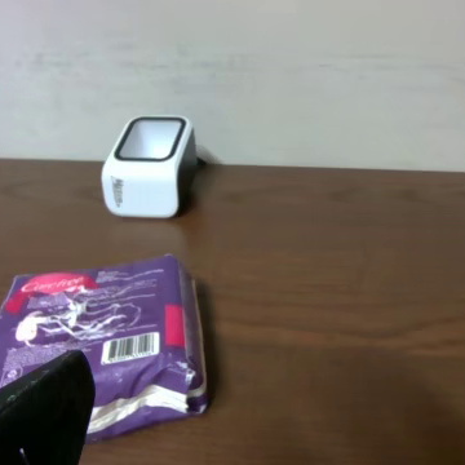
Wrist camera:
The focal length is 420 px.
**How far forward until the jaws are level with the purple pack, in centimetres? Format: JSON**
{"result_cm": 14.9}

**Work out how far left or right the purple pack is from the claw. Answer in centimetres. Format: JSON Count right as positive.**
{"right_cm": -11.6}

